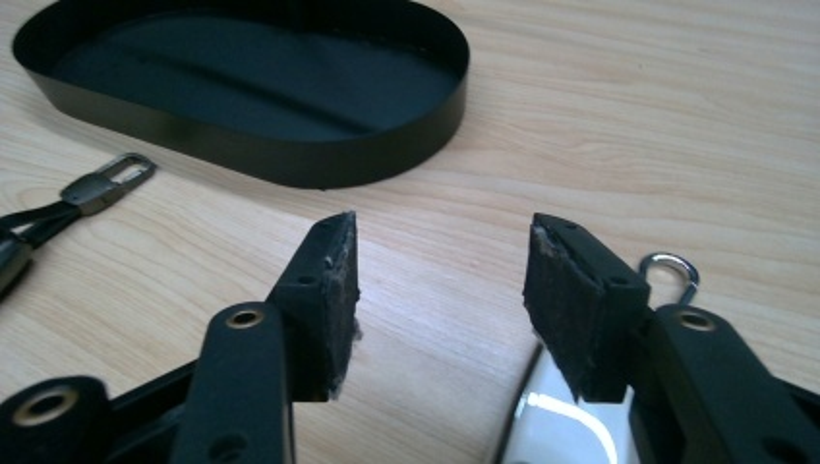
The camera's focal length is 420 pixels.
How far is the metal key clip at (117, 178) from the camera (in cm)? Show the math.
True size ≈ 4.2 cm
Opposite edges: (71, 204), (149, 161)
Size in the image = √((149 − 71)² + (204 − 161)²) = 89 px
Distance = focal length × true size ÷ size in the image = 420 × 4.2 ÷ 89 = 19.8 cm
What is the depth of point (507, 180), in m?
0.210
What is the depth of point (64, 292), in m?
0.175
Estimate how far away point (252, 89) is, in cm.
26.5
